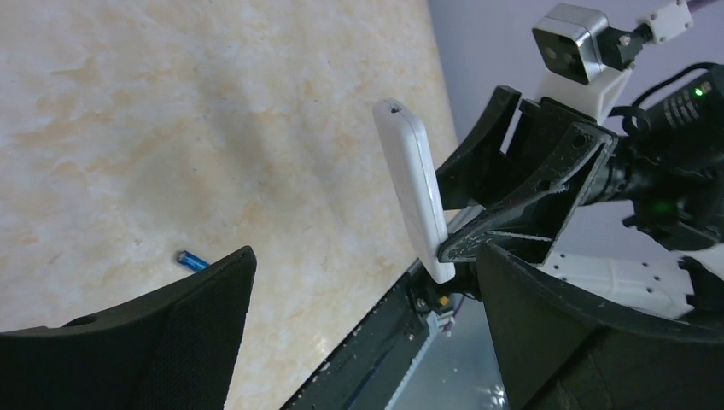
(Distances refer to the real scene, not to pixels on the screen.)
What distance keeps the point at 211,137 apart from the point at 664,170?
346mm

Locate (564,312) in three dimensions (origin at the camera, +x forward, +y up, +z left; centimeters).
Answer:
(8.3, -2.4, -4.5)

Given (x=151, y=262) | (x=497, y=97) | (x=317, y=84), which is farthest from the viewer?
(x=317, y=84)

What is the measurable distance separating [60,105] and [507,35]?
72.2cm

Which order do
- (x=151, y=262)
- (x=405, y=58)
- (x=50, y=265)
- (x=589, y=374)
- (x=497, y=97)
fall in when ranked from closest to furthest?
(x=589, y=374)
(x=50, y=265)
(x=151, y=262)
(x=497, y=97)
(x=405, y=58)

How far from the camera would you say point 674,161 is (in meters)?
0.25

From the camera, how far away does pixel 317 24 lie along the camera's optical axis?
1.414ft

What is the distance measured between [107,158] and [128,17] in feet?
0.34

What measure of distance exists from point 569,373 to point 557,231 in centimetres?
18.5

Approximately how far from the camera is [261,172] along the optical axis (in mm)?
344

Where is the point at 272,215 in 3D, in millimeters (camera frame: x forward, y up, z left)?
(351, -10, 91)

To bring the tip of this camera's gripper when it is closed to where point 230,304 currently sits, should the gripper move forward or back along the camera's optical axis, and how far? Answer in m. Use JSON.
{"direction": "back", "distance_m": 0.029}

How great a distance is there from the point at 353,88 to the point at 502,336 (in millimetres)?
413

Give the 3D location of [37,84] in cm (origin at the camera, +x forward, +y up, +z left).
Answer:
(21.4, 7.1, 19.3)

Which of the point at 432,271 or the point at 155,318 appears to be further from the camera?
the point at 432,271

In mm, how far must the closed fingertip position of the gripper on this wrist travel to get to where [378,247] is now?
347

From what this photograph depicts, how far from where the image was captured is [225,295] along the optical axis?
0.12 metres

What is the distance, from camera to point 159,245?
26.2cm

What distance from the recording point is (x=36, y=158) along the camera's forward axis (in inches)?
8.27

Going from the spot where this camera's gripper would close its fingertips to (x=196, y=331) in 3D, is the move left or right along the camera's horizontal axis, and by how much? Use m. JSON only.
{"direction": "left", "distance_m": 0.045}

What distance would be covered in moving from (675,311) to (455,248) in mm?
407

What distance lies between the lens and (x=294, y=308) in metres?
0.36

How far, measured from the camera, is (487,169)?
0.985ft

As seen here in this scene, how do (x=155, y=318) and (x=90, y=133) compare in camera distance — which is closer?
(x=155, y=318)

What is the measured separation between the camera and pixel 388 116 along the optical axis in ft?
0.69

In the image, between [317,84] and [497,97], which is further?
[317,84]

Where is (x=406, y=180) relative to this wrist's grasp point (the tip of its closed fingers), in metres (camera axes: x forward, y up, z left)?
(0.069, 0.034, -0.023)
